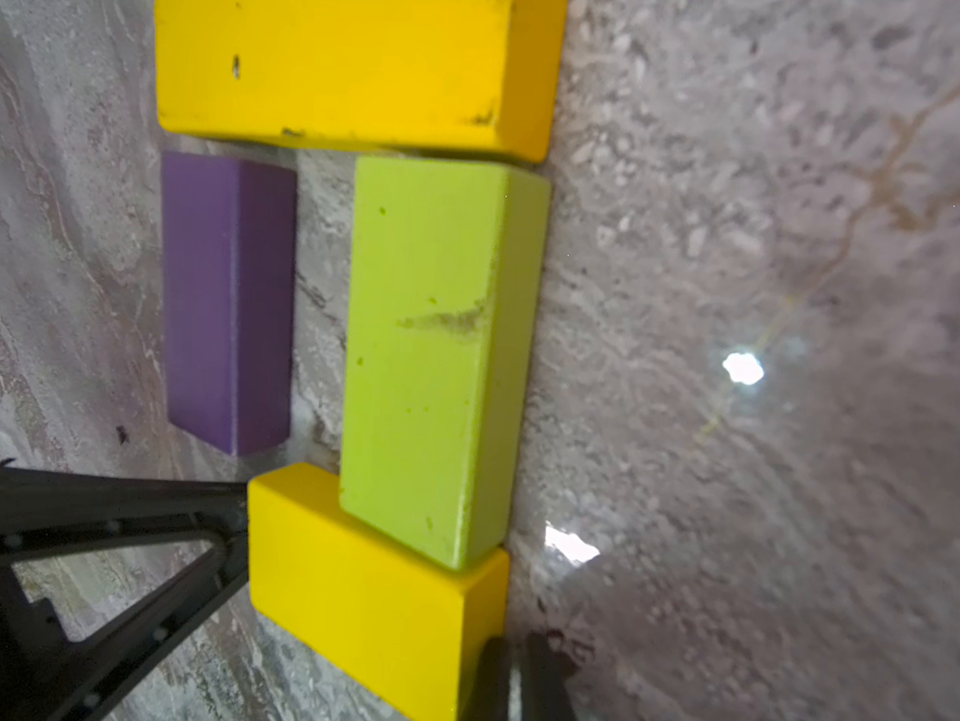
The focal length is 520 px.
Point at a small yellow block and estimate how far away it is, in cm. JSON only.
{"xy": [400, 619], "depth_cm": 9.3}
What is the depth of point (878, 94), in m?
0.061
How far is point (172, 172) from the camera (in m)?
0.114
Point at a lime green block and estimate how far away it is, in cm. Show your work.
Pixel: (451, 221)
Edges: (431, 557), (454, 161)
Size in pixels = sqrt((454 - 431)^2 + (557 - 161)^2) = 397 px
True size ≈ 5.9 cm
Depth = focal length * true size / size in pixels = 520 * 5.9 / 397 = 7.7 cm
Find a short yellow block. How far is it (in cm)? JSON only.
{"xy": [354, 37], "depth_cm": 8.1}
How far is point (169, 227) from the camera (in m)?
0.118
